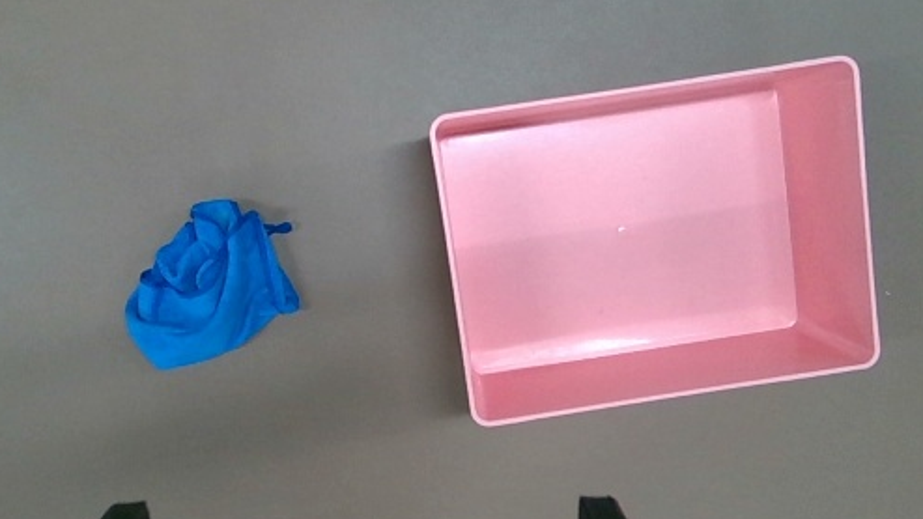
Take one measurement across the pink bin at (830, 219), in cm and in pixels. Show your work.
Actual span ≈ 32.9 cm
Edge pixels: (451, 273), (867, 211)
Span in the image = √((867 − 451)² + (273 − 211)²) = 421 px
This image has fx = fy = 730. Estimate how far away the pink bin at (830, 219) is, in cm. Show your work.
Distance = focal length × actual span ÷ span in the image = 730 × 32.9 ÷ 421 = 57.0 cm
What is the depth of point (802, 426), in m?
0.657
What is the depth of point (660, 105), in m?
0.615
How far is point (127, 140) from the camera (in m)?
0.624
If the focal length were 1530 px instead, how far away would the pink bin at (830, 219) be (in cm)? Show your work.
Distance = focal length × actual span ÷ span in the image = 1530 × 32.9 ÷ 421 = 119.6 cm
